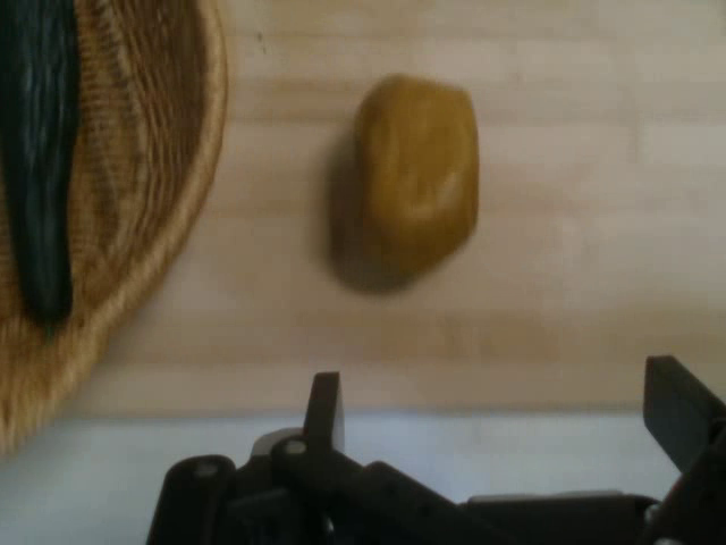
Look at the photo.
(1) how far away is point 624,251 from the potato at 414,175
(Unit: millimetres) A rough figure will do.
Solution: 122 millimetres.
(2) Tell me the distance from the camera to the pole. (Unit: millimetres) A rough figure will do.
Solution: No pole visible.
